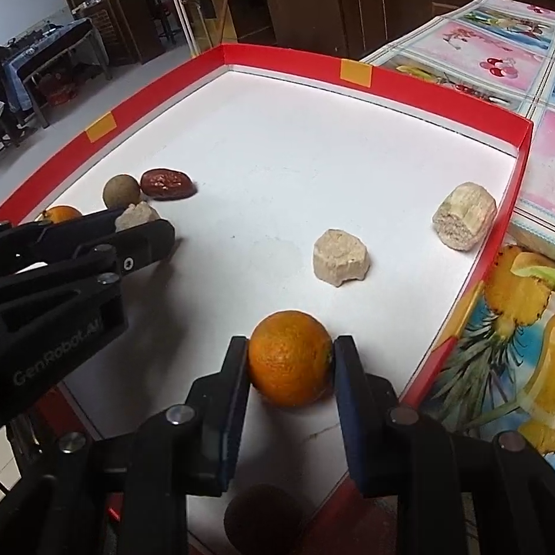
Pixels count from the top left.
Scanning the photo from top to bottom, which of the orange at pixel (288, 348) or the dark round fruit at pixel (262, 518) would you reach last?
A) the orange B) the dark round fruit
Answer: B)
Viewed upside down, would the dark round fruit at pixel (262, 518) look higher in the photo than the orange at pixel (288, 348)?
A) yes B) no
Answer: A)
